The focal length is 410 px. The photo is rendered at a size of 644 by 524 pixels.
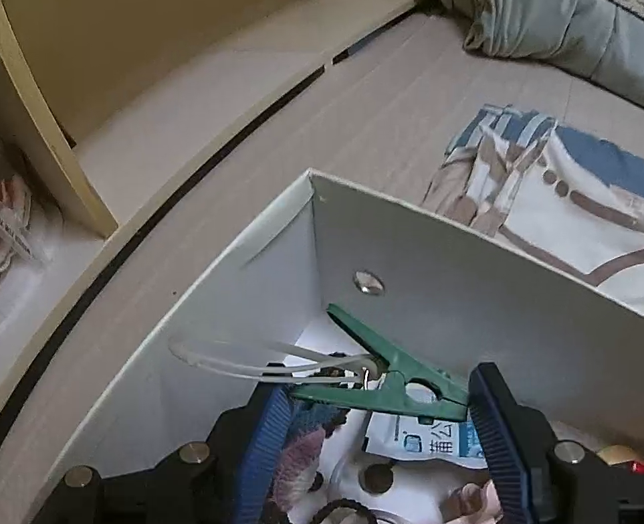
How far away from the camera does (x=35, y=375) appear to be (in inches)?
11.56

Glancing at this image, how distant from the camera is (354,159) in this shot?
0.389 meters

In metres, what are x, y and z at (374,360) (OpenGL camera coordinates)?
(0.015, -0.029, -0.120)

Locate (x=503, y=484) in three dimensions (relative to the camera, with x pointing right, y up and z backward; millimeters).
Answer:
(39, -50, -75)

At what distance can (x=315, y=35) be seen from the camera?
1.833ft

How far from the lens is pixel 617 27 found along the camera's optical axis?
388mm

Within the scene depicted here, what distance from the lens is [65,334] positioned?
0.316 metres

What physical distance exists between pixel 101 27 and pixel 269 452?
0.584 metres

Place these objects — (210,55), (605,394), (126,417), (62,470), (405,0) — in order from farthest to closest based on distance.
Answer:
(405,0) → (210,55) → (605,394) → (126,417) → (62,470)

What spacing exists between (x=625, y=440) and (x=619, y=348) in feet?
0.273

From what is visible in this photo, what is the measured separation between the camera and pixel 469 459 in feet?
0.556

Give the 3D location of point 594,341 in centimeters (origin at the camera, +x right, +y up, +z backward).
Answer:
(11.9, -3.5, -15.0)

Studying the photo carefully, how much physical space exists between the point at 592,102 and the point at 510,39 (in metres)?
0.144

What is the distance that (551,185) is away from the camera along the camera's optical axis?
0.296m

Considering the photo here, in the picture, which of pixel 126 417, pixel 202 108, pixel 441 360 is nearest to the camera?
pixel 126 417

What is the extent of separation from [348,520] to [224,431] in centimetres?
11.6

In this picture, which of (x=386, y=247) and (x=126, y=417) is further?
(x=386, y=247)

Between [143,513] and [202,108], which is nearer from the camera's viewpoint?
[143,513]

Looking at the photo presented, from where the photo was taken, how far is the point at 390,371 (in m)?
0.111

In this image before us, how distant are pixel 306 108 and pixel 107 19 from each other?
1.067 ft

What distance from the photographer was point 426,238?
0.569 ft

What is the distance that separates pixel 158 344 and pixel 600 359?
0.187 metres

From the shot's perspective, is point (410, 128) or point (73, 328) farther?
point (410, 128)
